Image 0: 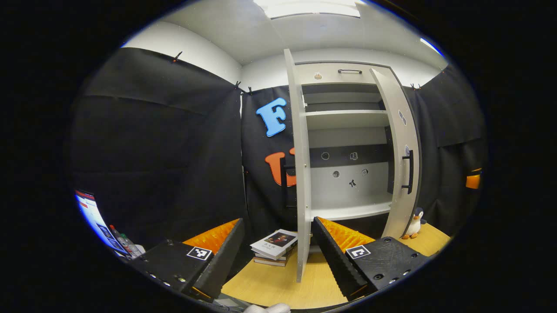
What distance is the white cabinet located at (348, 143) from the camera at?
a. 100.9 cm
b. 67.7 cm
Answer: b. 67.7 cm
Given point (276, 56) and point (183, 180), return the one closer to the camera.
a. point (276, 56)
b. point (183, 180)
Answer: b. point (183, 180)
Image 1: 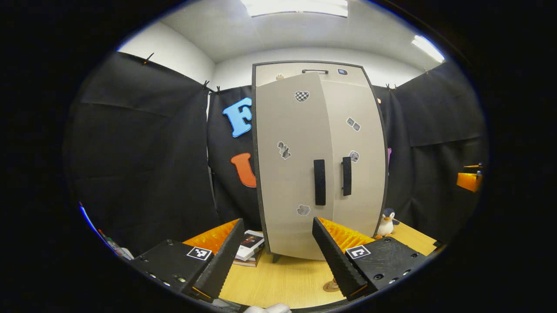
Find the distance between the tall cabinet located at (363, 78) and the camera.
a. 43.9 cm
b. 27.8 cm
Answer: a. 43.9 cm
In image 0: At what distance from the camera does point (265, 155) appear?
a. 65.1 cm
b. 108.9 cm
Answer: b. 108.9 cm
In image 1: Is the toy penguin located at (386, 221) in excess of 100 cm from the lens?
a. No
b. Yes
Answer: a. No
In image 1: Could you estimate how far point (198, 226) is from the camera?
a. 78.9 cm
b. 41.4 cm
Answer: a. 78.9 cm
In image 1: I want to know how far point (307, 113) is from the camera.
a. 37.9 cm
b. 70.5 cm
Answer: a. 37.9 cm
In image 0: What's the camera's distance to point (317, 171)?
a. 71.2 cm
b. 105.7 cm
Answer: a. 71.2 cm
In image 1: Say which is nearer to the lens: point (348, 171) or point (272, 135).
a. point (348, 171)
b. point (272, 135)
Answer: a. point (348, 171)
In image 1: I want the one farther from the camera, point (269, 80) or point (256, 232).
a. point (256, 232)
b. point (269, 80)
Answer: a. point (256, 232)
